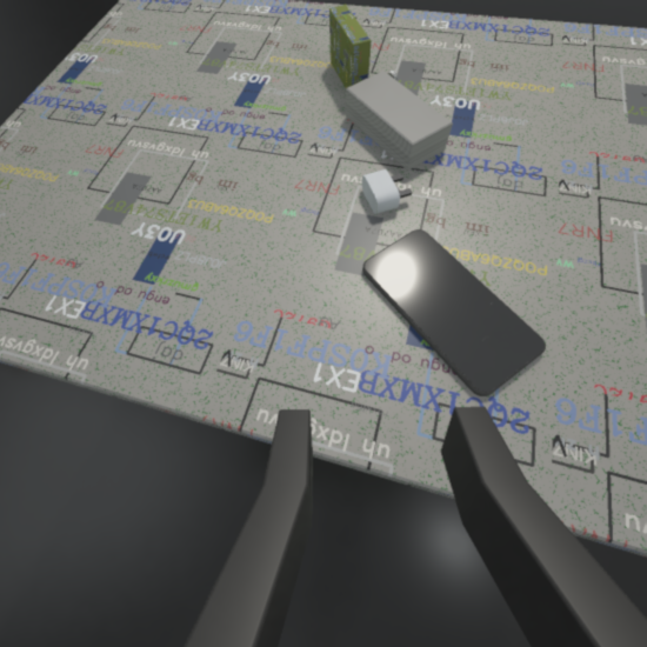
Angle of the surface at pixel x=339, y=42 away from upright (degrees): 0
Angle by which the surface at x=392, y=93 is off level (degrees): 0
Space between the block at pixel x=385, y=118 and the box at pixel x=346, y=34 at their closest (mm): 16
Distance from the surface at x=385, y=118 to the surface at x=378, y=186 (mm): 86
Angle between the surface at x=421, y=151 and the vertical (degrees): 0
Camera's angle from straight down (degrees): 26
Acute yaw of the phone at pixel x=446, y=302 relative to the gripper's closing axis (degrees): 56
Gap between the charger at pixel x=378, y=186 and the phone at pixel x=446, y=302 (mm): 32
